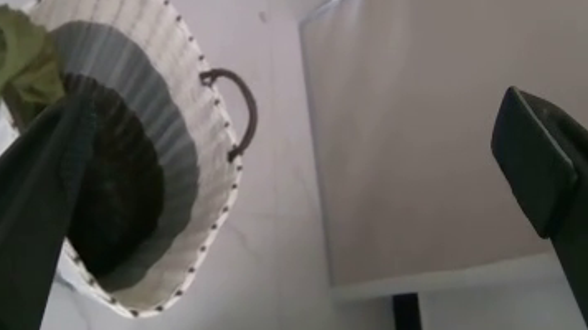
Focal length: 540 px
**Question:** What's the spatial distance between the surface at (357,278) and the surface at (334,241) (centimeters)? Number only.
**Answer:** 12

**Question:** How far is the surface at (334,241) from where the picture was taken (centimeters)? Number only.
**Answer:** 142

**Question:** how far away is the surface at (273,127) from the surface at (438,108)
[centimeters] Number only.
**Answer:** 44

